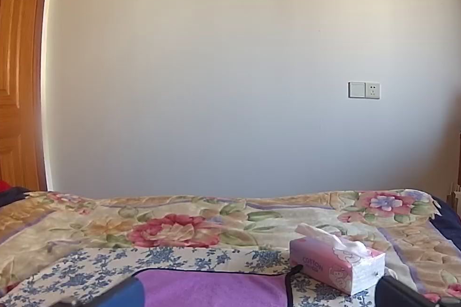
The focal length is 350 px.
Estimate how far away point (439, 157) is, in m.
1.737
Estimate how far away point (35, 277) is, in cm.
55.4
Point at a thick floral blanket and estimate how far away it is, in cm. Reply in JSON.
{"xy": [29, 234], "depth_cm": 77.8}
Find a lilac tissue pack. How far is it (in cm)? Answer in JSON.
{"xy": [342, 263], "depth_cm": 52.3}
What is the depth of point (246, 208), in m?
1.051
